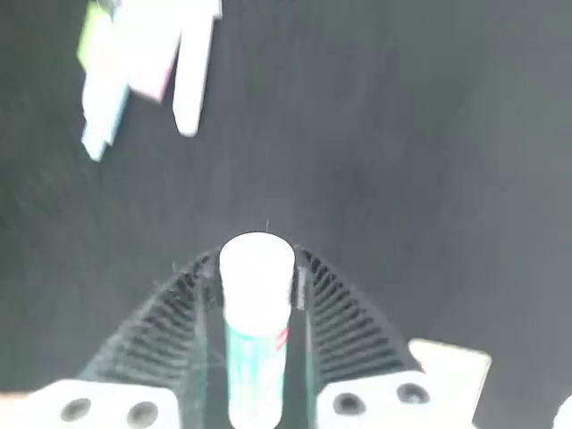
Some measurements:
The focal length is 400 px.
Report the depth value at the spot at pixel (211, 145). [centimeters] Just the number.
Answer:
23.3
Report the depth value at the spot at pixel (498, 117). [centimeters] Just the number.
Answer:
28.0
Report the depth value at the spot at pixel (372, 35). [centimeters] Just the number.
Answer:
24.8
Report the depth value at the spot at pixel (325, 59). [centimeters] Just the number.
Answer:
24.3
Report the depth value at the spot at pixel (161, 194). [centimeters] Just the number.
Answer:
22.9
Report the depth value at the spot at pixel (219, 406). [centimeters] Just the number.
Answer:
25.6
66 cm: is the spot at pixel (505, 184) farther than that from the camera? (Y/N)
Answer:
N
